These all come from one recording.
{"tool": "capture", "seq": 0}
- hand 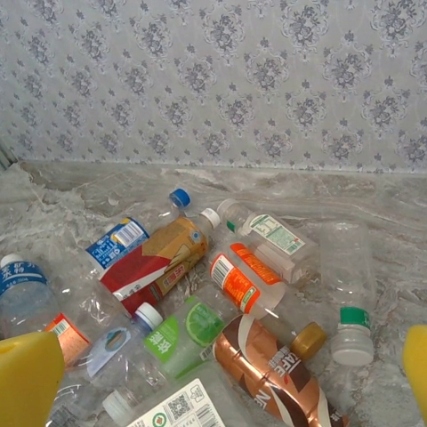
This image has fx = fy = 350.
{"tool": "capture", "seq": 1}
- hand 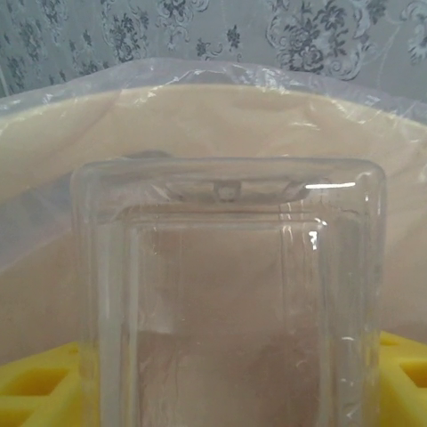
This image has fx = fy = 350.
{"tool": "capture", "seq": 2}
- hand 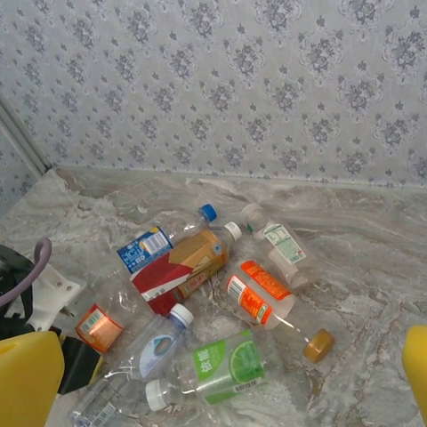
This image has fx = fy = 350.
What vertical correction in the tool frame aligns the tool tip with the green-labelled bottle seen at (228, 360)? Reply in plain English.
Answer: To bring the jaws onto the green-labelled bottle seen at (228, 360) vertically in the wrist view, the gripper should travel 0.247 meters down.
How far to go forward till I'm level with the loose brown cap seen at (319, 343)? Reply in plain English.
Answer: In the pointing direction, the distance still to close between the jaws and the loose brown cap seen at (319, 343) is 0.228 meters.
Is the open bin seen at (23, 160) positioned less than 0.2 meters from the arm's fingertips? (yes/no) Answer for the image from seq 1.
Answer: yes
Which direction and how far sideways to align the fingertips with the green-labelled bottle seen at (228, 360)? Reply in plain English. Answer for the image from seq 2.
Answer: For the fingers to line up with the green-labelled bottle seen at (228, 360), the hand should shift 0.001 meters to the left.
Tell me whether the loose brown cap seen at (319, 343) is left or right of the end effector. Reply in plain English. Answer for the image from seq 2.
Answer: The lateral correction needed for the loose brown cap seen at (319, 343) is to the right.
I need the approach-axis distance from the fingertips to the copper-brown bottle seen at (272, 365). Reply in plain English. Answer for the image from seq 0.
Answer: The along-axis distance from the fingertips to the copper-brown bottle seen at (272, 365) works out to 0.161 meters.
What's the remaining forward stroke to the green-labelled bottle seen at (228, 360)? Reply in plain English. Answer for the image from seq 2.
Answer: In the gripper's forward direction, the gap from the tips to the green-labelled bottle seen at (228, 360) measures 0.215 meters.
